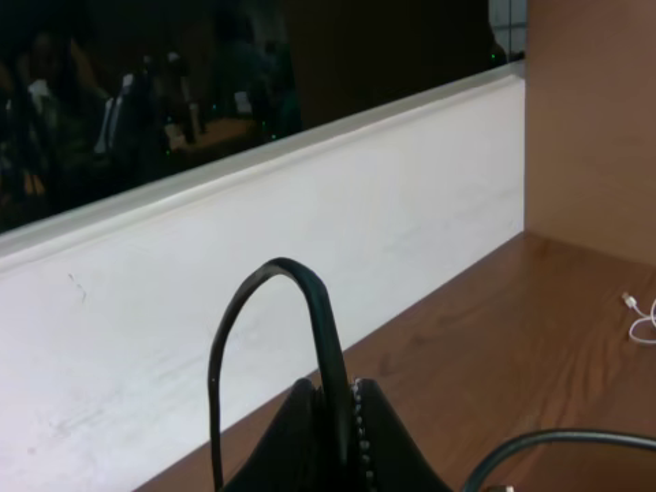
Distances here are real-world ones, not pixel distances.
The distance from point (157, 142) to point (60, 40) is 15.6 centimetres.
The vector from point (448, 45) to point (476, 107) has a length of 16.1 centimetres.
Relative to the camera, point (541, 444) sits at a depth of 56.2 centimetres.
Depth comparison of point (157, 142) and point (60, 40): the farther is point (157, 142).
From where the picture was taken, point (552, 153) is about 92.2 centimetres away.
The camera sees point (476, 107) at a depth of 82.8 centimetres.
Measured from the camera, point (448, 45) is 89.1 centimetres away.
